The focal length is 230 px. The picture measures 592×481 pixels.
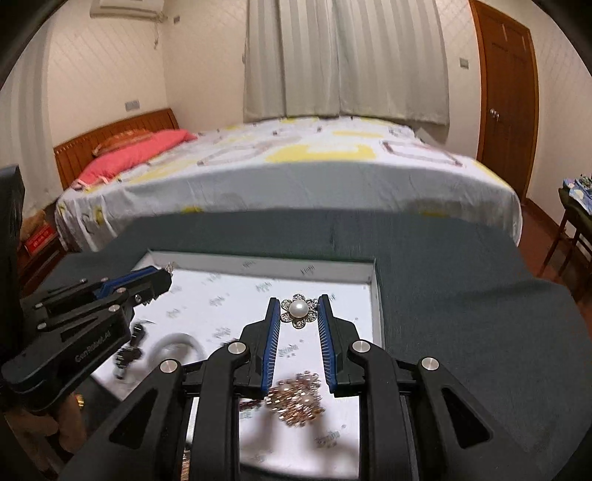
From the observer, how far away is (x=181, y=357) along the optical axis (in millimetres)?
190

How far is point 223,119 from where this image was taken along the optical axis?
1752 millimetres

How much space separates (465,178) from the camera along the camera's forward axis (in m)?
0.37

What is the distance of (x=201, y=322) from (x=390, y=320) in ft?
0.67

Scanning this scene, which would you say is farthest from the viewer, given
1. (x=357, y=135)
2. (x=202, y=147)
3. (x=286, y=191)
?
(x=202, y=147)

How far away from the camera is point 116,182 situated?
72.3 cm

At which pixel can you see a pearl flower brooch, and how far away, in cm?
[298,310], 12.3 cm

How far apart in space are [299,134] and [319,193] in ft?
1.77

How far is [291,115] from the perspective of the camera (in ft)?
5.17

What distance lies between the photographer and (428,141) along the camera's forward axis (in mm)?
1504

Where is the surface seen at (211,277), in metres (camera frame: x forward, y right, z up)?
(0.287, -0.117, -0.038)

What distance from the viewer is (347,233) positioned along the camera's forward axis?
0.37 meters

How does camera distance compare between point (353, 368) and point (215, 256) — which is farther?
point (215, 256)

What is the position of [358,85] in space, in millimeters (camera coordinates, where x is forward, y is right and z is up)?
(1322, 438, 1208)

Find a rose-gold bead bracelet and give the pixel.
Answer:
(296,397)

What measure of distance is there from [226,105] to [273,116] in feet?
1.62

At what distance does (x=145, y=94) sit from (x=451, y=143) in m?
2.79

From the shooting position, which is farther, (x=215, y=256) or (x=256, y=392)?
(x=215, y=256)

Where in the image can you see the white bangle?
(177, 342)

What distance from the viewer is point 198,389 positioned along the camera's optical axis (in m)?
0.06
